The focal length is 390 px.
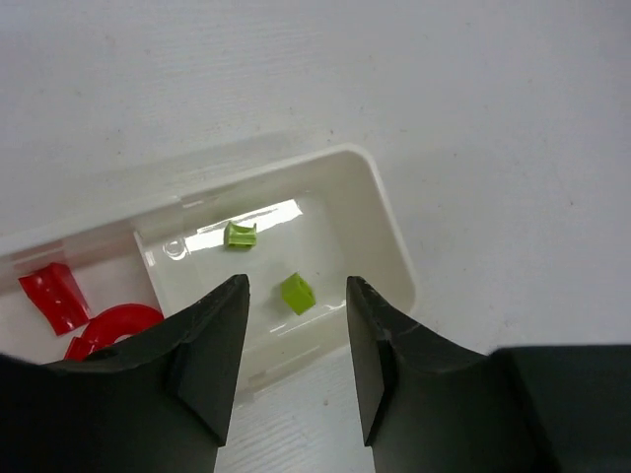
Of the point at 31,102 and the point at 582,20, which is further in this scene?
the point at 582,20

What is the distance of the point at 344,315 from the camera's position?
250 mm

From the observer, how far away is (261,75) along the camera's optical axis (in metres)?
0.253

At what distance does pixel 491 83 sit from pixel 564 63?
94 millimetres

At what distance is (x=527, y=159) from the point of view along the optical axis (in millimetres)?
321

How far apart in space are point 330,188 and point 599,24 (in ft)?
1.149

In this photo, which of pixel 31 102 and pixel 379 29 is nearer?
pixel 31 102

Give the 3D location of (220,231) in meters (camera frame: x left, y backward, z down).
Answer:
(0.058, -0.230, -0.007)

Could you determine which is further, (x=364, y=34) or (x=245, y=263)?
(x=364, y=34)

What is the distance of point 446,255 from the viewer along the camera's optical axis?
0.928 feet

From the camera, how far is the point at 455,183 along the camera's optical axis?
29.3 cm

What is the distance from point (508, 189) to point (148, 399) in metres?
0.314

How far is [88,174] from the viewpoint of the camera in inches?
8.39

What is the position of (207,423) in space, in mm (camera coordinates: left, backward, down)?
(28, -96, 45)

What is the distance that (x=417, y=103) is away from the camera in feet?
0.956

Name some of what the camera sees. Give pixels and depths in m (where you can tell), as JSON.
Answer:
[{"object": "red brick", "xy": [54, 297], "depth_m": 0.185}, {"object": "tray", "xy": [393, 232], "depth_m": 0.201}, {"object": "thin dividing wall", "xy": [149, 258]}]

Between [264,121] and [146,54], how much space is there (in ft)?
0.262

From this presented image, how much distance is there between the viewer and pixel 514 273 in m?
0.302
